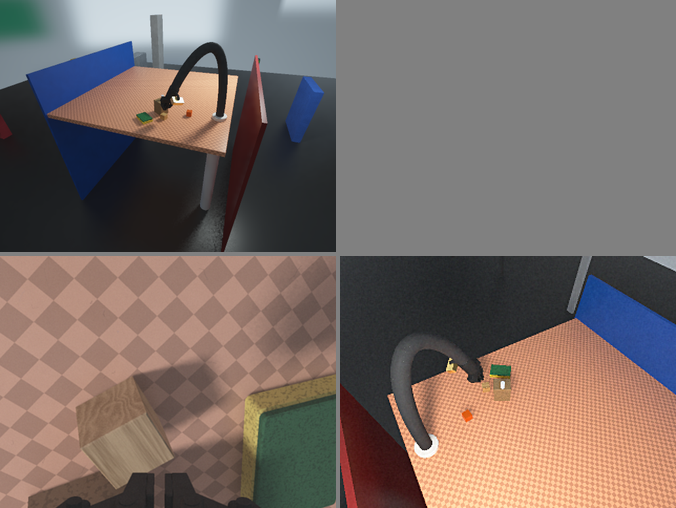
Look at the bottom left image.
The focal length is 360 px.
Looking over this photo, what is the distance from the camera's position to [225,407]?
21.6 centimetres

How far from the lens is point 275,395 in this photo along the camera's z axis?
0.210 meters

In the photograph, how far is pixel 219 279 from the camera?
0.172m

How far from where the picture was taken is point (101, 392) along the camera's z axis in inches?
7.32

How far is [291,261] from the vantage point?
17.7cm

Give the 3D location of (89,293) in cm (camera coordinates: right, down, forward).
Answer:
(-3.5, -3.9, 15.8)

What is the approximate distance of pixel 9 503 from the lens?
0.681 ft

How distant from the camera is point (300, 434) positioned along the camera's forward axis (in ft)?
0.688

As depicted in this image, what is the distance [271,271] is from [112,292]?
8.0cm

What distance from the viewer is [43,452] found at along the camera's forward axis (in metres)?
0.196

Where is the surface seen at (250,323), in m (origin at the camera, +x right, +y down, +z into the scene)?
(0.044, -0.031, 0.190)

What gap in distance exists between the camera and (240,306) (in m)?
0.183

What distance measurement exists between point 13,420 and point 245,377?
128mm

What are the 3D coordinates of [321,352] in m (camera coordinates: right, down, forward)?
(0.092, -0.018, 0.214)
